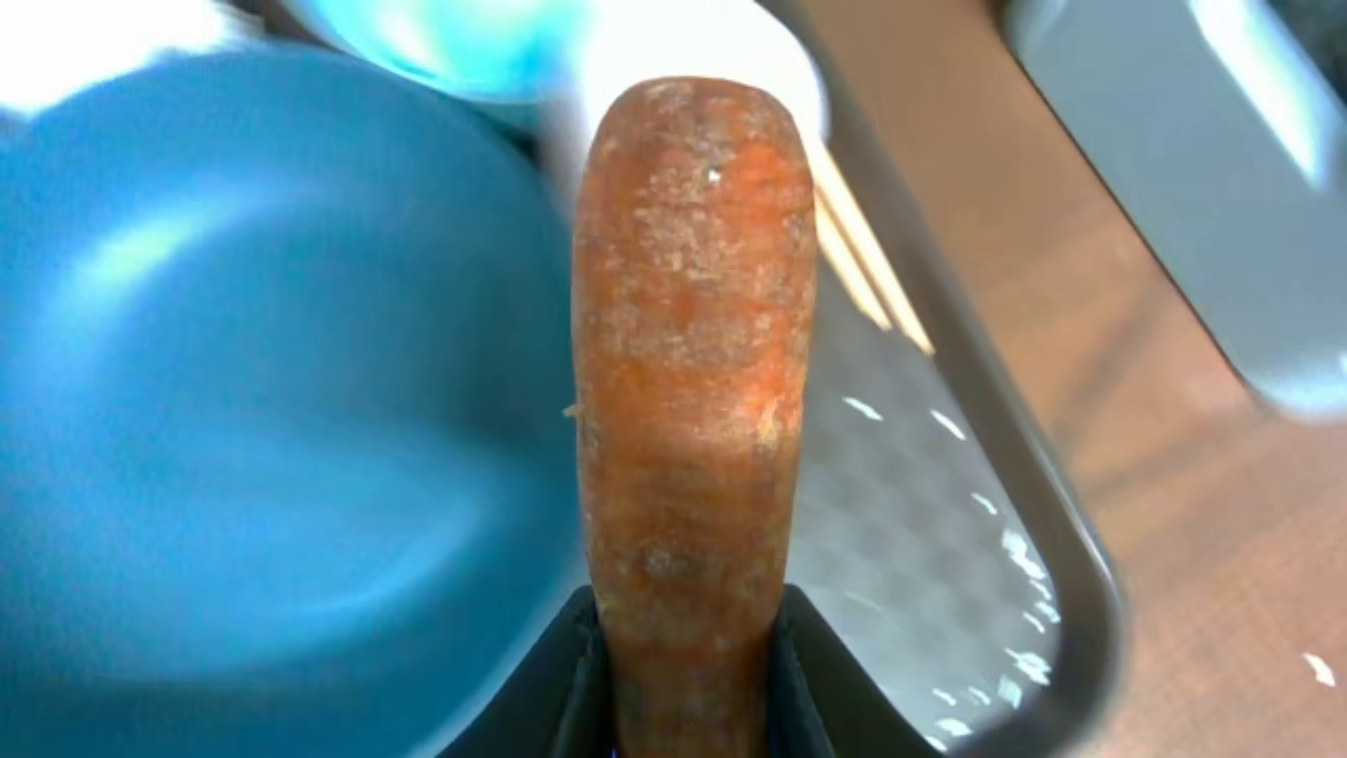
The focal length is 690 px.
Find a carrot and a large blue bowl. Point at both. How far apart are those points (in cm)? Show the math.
Carrot: pixel (695, 217), depth ≈ 6.7 cm
Large blue bowl: pixel (291, 529), depth ≈ 21.4 cm
Difference in the image plane ≈ 13.9 cm
Depth difference = 21.4 - 6.7 = 14.7 cm
Total distance = sqrt(difference in the image plane^2 + depth difference^2) = sqrt(13.9^2 + 14.7^2) = 20.2 cm
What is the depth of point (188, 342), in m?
0.220
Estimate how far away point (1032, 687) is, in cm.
21.8
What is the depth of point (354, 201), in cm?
22.0
